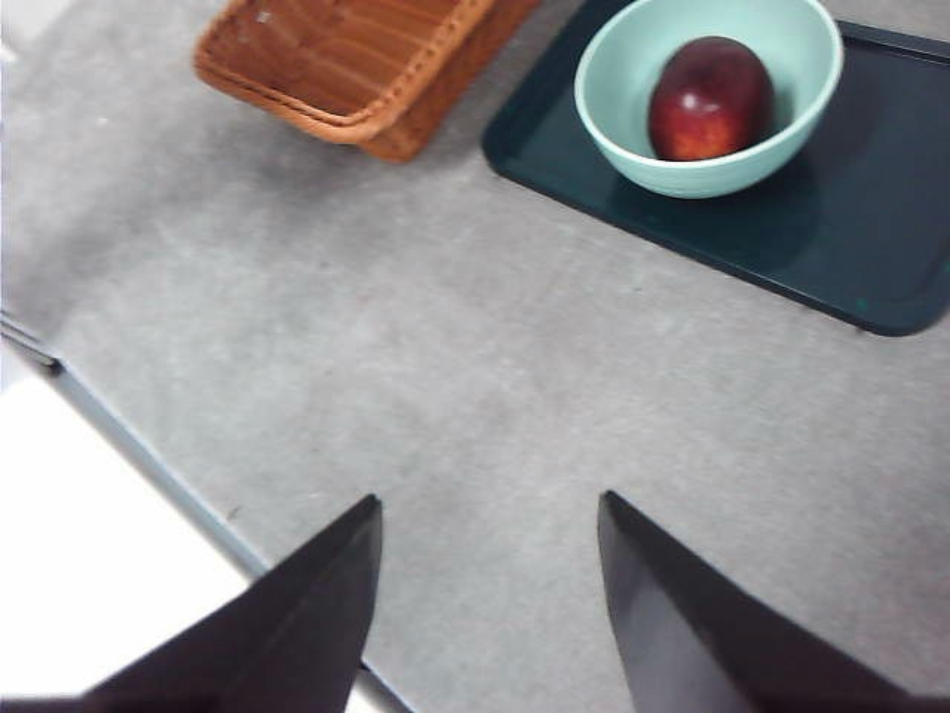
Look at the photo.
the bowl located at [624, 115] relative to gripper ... 74 millimeters to the right / 61 millimeters up / 283 millimeters forward
